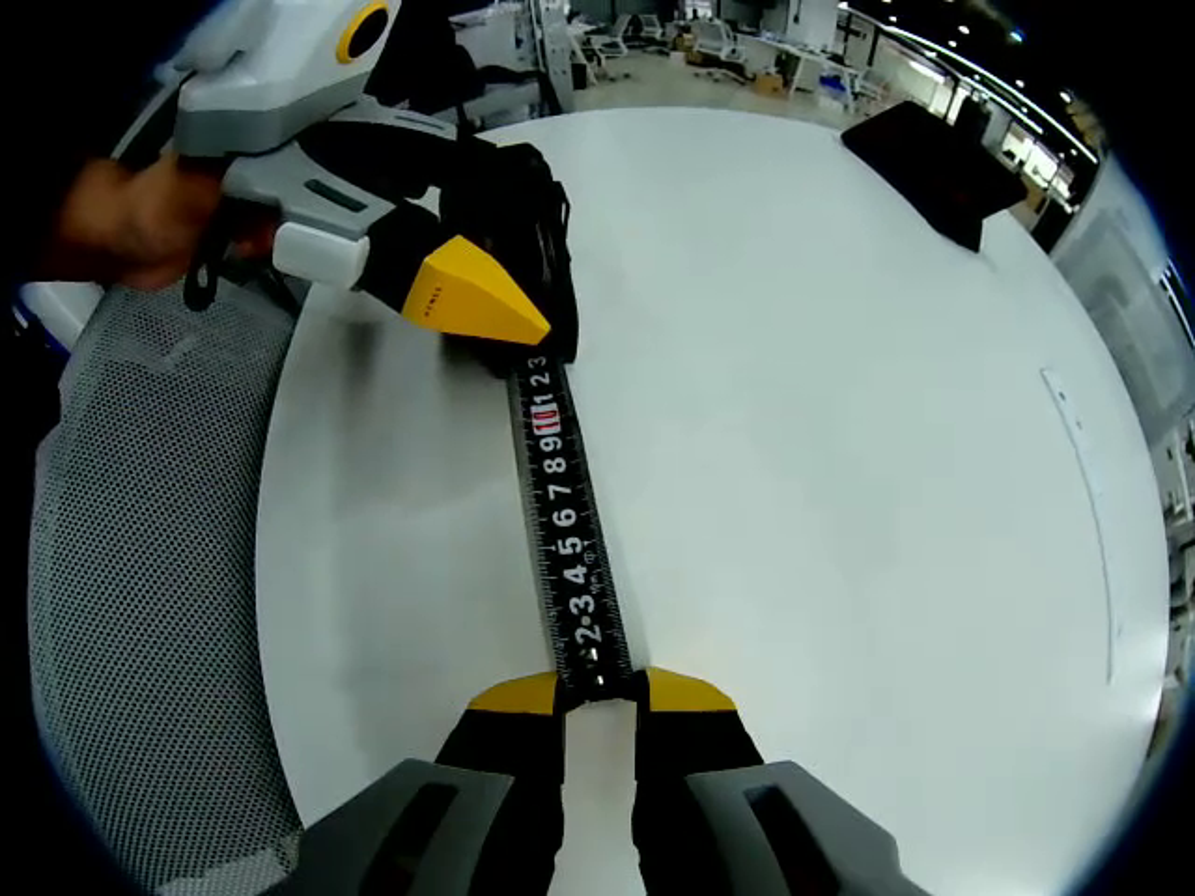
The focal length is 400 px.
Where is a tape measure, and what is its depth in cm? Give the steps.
Pixel: (570, 559)
Edges: (529, 538), (598, 523)
Span in pixels = sqrt((598 - 529)**2 + (538 - 523)**2) = 71 px
Physical span ~ 2.3 cm
Depth = focal length * physical span / span in pixels = 400 * 2.3 / 71 = 13.0 cm
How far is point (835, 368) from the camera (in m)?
0.165
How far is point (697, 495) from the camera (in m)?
0.148
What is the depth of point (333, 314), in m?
0.205
